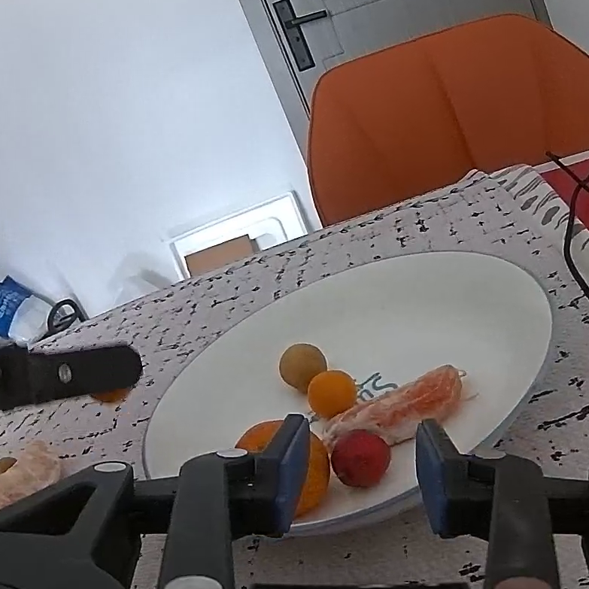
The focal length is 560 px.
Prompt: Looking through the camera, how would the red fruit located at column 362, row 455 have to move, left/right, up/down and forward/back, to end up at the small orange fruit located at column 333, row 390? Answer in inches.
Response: 0.5 in to the left, 0.6 in up, 2.2 in forward

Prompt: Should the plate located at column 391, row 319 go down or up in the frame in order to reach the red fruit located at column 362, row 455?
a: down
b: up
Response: a: down

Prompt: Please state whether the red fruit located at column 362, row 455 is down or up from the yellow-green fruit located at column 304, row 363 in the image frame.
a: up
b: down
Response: b: down

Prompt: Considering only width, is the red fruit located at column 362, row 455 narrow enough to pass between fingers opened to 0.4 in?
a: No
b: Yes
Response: a: No

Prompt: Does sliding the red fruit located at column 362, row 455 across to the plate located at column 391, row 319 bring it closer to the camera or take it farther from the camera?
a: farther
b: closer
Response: a: farther

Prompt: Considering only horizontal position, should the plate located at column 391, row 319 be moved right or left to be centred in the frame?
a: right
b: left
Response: b: left

